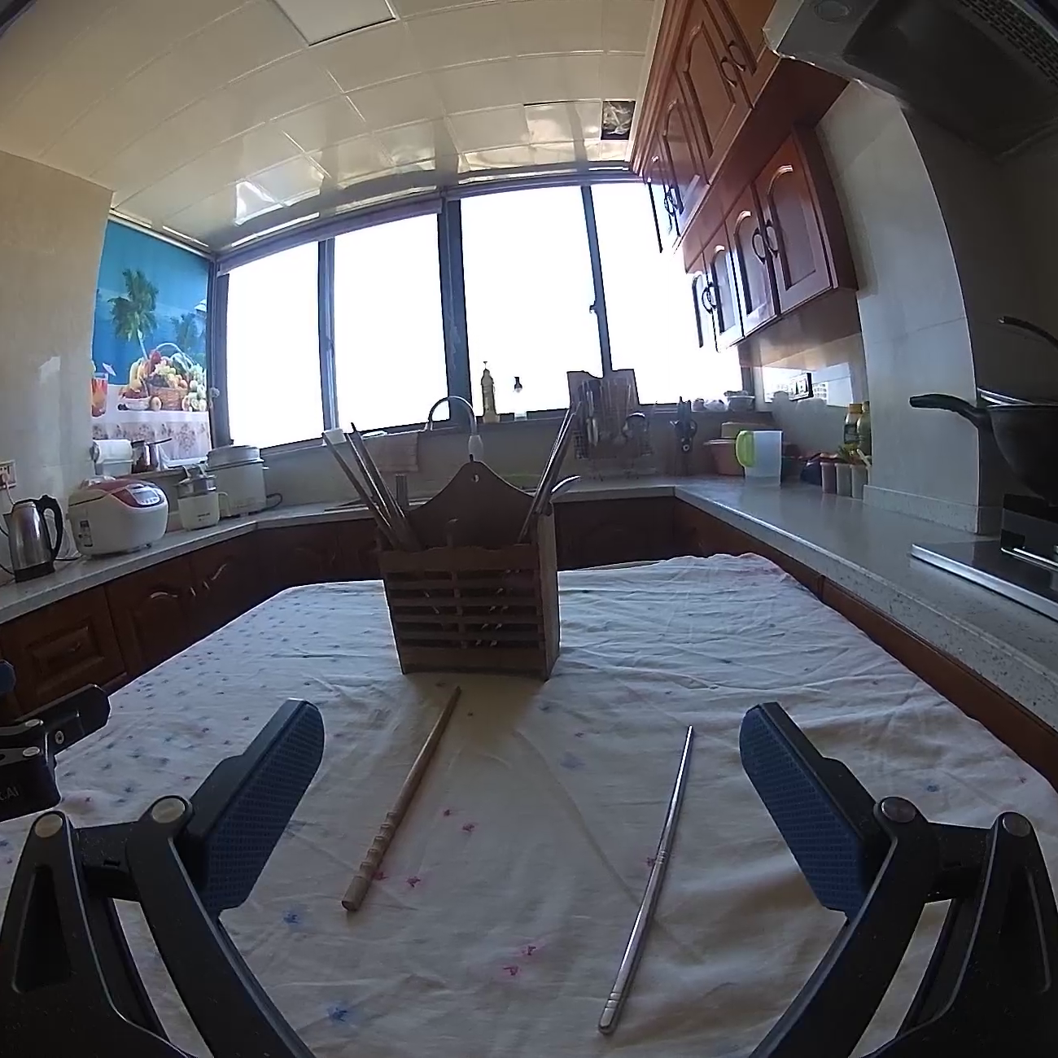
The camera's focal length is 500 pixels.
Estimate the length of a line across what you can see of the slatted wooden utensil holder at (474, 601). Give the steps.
Actual size ≈ 19.1 cm
Edges: (462, 467), (473, 671)
Apparent size = √((473 − 462)² + (671 − 467)²) = 204 px
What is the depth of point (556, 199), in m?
1.96
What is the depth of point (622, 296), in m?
2.04
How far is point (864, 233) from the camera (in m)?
0.67
